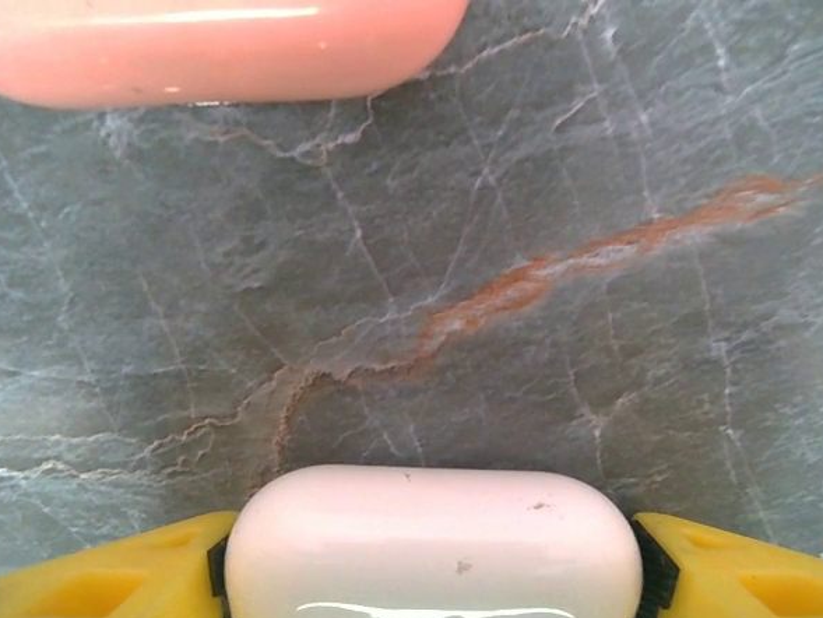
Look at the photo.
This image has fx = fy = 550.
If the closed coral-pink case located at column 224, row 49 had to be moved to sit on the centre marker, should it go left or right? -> Right
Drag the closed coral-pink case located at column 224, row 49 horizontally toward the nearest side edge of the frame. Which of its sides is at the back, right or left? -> Right
